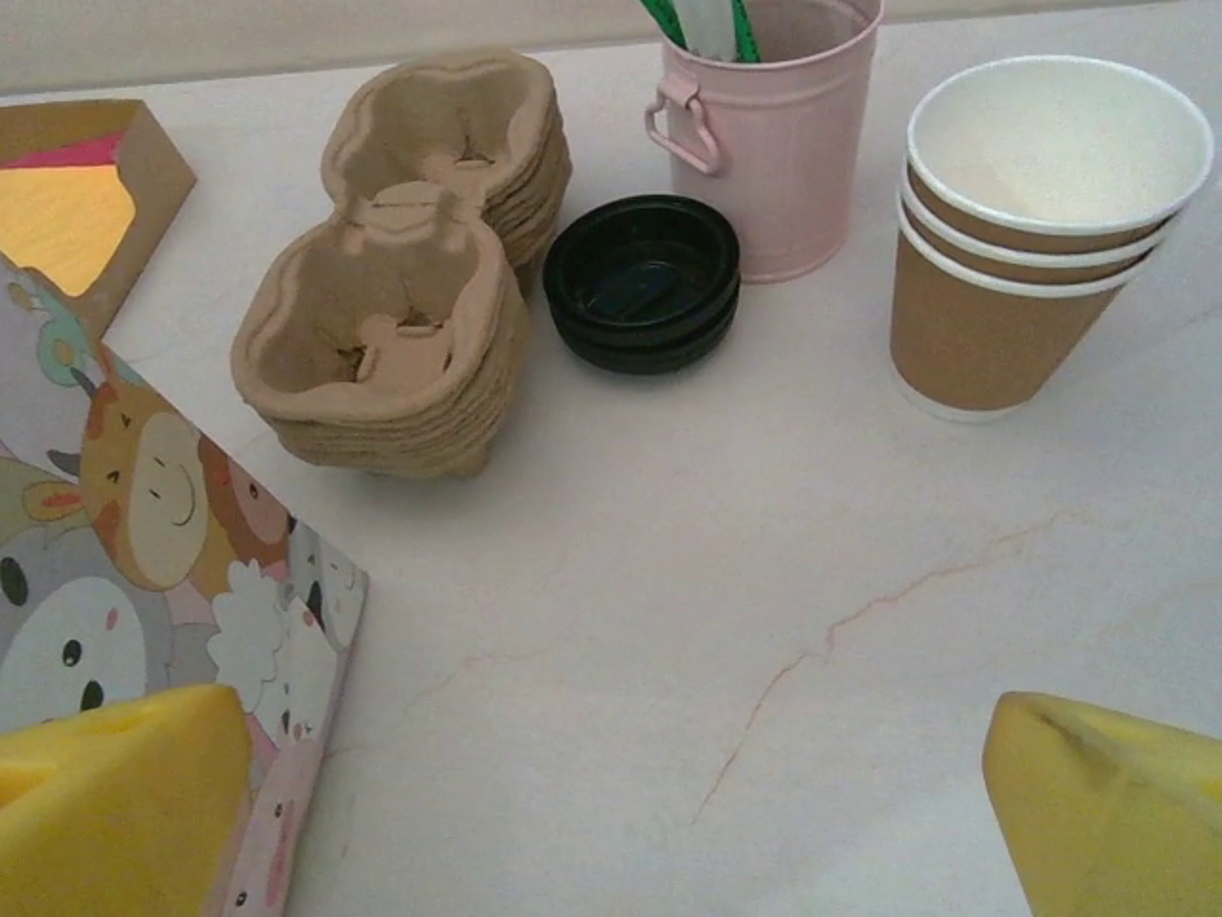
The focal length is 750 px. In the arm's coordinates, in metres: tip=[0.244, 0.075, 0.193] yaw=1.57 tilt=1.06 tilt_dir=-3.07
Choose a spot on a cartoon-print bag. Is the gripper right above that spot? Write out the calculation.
Cartoon-print bag: pixel (155, 572)
Going straight down, the gripper lands at: (685, 871)
Error right in the picture ≈ -0.124 m
Error up in the picture ≈ 0.056 m
Picture right, in the arm's axes = (cos(yaw), sin(yaw)) = (cos(1.57), sin(1.57)) = (0.001, 1.000)
Picture up, in the arm's axes = (-sin(yaw), cos(yaw)) = (-1.000, 0.001)
Move = error right · picture right + error up · picture up = -0.124 · (0.001, 1.000) + 0.056 · (-1.000, 0.001) = (-0.056, -0.124) m
New position = tip + move = (0.244, 0.075) + (-0.056, -0.124) = (0.188, -0.049) m
Length of the move = √((-0.056)² + (-0.124)²) = 0.136 m
Lined up (within 0.02 m)? 0.136 ≥ 0.02, so no
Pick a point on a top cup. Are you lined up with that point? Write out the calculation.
Top cup: pixel (1037, 153)
Going straight down, the gripper lands at: (685, 871)
Error right in the picture ≈ 0.146 m
Error up in the picture ≈ 0.226 m
Picture right, in the arm's axes = (cos(yaw), sin(yaw)) = (cos(1.57), sin(1.57)) = (0.001, 1.000)
Picture up, in the arm's axes = (-sin(yaw), cos(yaw)) = (-1.000, 0.001)
Move = error right · picture right + error up · picture up = 0.146 · (0.001, 1.000) + 0.226 · (-1.000, 0.001) = (-0.226, 0.146) m
New position = tip + move = (0.244, 0.075) + (-0.226, 0.146) = (0.018, 0.221) m
Length of the move = √((-0.226)² + 0.146²) = 0.269 m
Lined up (within 0.02 m)? 0.269 ≥ 0.02, so no
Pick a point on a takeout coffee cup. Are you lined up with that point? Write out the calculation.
Takeout coffee cup: pixel (978, 339)
Going straight down, the gripper lands at: (685, 871)
Error right in the picture ≈ 0.116 m
Error up in the picture ≈ 0.163 m
Picture right, in the arm's axes = (cos(yaw), sin(yaw)) = (cos(1.57), sin(1.57)) = (0.001, 1.000)
Picture up, in the arm's axes = (-sin(yaw), cos(yaw)) = (-1.000, 0.001)
Move = error right · picture right + error up · picture up = 0.116 · (0.001, 1.000) + 0.163 · (-1.000, 0.001) = (-0.163, 0.116) m
New position = tip + move = (0.244, 0.075) + (-0.163, 0.116) = (0.081, 0.191) m
Length of the move = √((-0.163)² + 0.116²) = 0.200 m
Lined up (within 0.02 m)? 0.200 ≥ 0.02, so no
